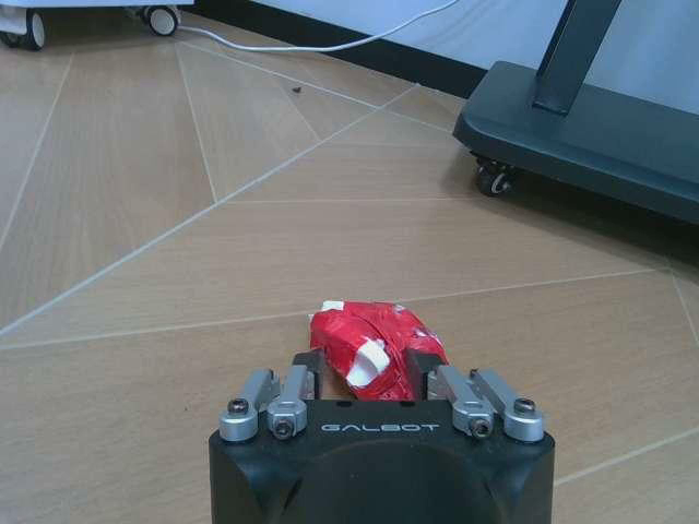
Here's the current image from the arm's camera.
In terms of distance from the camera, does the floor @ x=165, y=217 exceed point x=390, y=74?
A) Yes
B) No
B
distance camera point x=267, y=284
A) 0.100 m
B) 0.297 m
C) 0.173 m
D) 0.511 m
B
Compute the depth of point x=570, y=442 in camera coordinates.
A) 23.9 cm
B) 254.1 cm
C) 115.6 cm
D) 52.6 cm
A
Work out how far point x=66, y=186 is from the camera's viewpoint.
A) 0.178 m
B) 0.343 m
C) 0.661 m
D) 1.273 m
B
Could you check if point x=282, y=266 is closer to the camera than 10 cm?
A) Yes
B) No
B
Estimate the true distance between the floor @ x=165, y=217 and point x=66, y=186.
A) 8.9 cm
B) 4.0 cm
A
